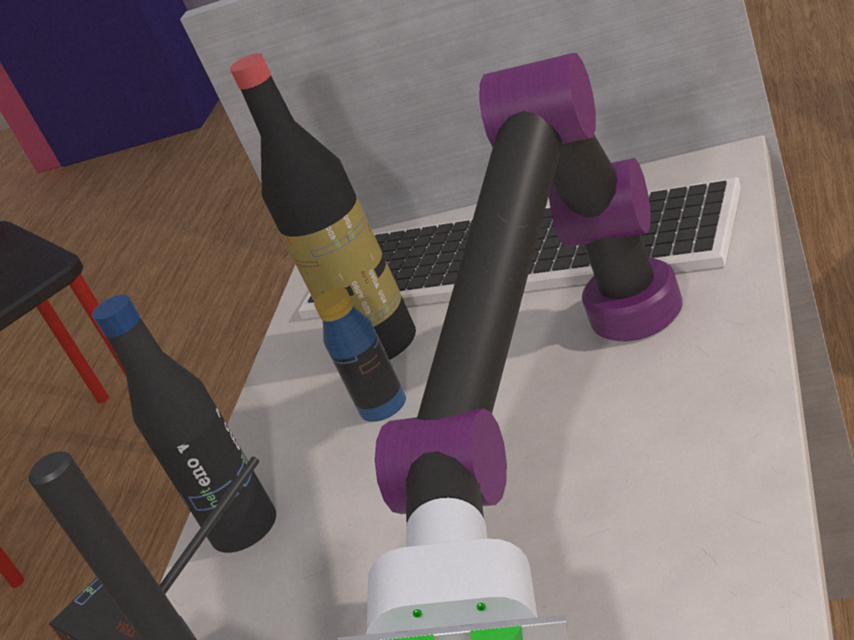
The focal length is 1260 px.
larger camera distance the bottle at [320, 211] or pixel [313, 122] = pixel [313, 122]
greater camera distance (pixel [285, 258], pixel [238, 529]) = pixel [285, 258]
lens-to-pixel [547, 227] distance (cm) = 123
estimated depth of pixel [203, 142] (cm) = 381
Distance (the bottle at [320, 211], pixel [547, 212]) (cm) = 27
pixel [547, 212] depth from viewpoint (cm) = 125
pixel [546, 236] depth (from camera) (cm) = 122
